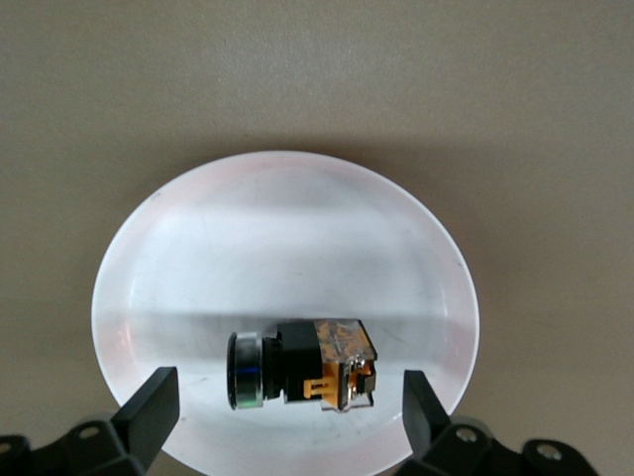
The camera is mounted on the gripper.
Measure how far the plate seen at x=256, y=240 is from the gripper's fingertips. In cm, please.
6.7 centimeters.
